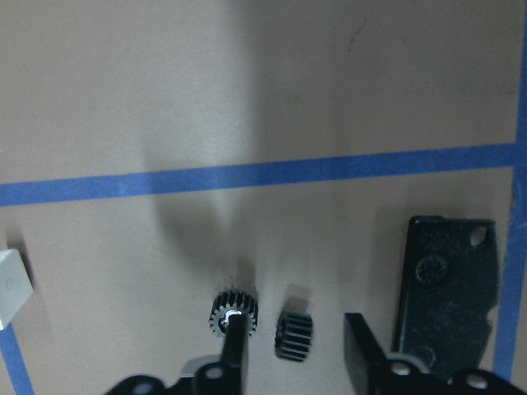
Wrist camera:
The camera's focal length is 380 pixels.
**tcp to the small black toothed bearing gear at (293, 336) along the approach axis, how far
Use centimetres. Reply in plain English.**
Along the gripper's pointing direction, the small black toothed bearing gear at (293, 336) lies ahead of the fingertips by 0.8 centimeters.

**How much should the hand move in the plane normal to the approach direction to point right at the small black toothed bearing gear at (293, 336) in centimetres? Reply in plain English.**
Before approaching the small black toothed bearing gear at (293, 336), the arm must first move 0.0 centimeters left and 0.4 centimeters down.

